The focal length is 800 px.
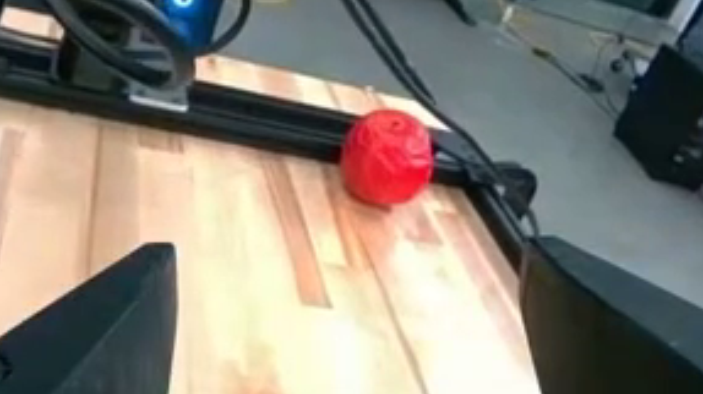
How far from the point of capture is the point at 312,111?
771mm

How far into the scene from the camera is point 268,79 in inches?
32.43

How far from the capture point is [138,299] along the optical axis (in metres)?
0.084

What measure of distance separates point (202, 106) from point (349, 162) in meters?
0.141

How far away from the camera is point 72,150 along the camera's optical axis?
0.593m

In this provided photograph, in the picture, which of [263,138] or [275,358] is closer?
[275,358]

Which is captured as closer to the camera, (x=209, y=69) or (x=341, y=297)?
(x=341, y=297)

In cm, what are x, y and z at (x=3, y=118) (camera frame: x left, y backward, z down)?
(26.9, -59.4, -6.0)

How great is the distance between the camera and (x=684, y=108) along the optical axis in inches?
137.42

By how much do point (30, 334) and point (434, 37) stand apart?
4262 millimetres

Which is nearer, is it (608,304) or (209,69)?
(608,304)

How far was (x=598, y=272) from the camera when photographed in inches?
3.78

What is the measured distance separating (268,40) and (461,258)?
2764mm

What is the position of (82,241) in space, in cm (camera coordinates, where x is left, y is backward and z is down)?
(17.7, -51.2, 2.8)

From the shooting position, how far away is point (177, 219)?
570 mm

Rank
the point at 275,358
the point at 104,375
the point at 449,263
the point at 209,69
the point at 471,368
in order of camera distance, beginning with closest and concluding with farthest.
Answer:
the point at 104,375 → the point at 275,358 → the point at 471,368 → the point at 449,263 → the point at 209,69

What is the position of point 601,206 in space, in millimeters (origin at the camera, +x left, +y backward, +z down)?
(-925, -3066, 31)

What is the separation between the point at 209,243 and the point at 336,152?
0.203m

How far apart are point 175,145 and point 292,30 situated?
9.639 feet

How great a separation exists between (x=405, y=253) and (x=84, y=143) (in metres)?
0.267

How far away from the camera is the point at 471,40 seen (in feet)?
14.480

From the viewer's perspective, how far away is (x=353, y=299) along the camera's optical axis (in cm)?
56.7

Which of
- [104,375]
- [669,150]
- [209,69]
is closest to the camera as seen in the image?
[104,375]
